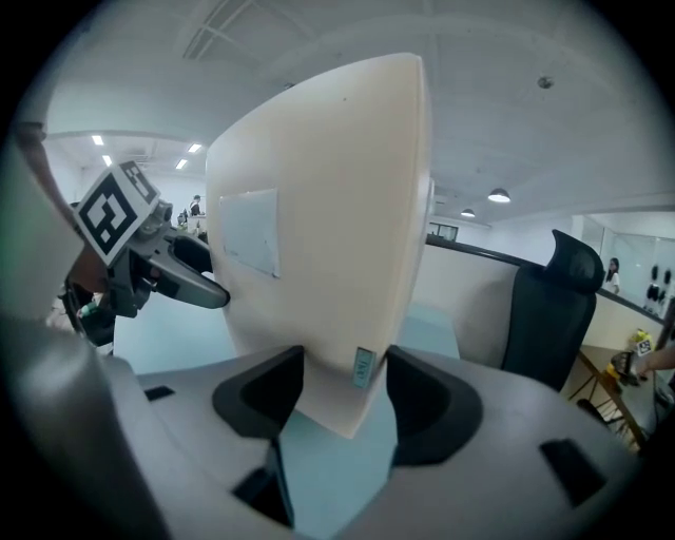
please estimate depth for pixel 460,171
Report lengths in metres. That's 3.42 meters.
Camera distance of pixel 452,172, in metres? Roughly 3.62 meters from the viewpoint.
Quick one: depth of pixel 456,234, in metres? Maybe 5.66 meters.
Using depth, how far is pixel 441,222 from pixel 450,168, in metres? They're about 2.75 meters apart.
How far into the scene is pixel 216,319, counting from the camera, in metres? Approximately 0.36 meters.
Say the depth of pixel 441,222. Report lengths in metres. 5.86 meters or so.
